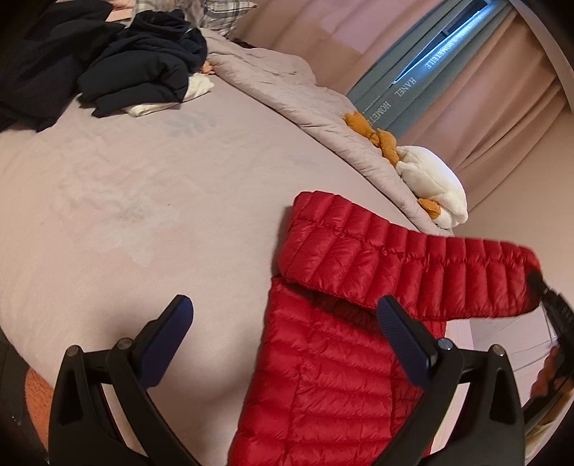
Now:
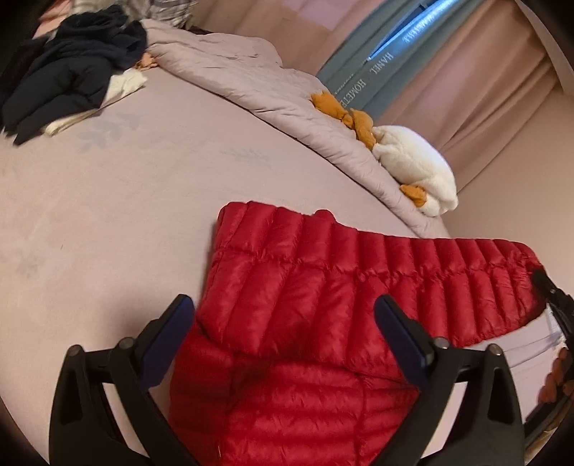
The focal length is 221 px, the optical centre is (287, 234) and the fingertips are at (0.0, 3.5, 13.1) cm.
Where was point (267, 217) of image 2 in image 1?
[327, 201]
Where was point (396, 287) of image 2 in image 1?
[407, 264]
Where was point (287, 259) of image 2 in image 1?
[337, 228]
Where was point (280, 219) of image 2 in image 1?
[336, 202]
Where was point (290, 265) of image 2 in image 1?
[339, 232]
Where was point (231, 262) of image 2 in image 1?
[299, 226]
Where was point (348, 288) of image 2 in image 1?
[375, 256]
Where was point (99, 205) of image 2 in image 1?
[200, 180]
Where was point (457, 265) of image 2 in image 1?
[459, 256]
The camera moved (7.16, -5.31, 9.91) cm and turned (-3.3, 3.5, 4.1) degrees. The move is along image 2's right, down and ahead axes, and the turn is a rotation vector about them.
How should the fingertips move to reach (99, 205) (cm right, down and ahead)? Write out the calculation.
Same point in image 1: (200, 180)
Lens distortion: too large to triangulate
Depth by eye ≈ 19.4 cm
Right of the camera ≈ -22.9 cm
Down from the camera ≈ -3.4 cm
From the fingertips = (right, down, depth) - fingertips = (-22.9, -3.4, 19.4) - (0.0, 3.5, 13.1) = (-22.9, -6.9, 6.3) cm
Would closing now pinch that exact spot? no
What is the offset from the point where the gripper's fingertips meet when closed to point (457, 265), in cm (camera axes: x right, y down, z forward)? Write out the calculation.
Same point in image 1: (459, 256)
Lens distortion: too large to triangulate
Depth by eye ≈ 20.3 cm
Right of the camera ≈ 20.3 cm
Down from the camera ≈ 3.7 cm
From the fingertips = (right, down, depth) - fingertips = (20.3, 3.7, 20.3) - (0.0, 3.5, 13.1) = (20.3, 0.2, 7.2) cm
Would closing now pinch that exact spot? no
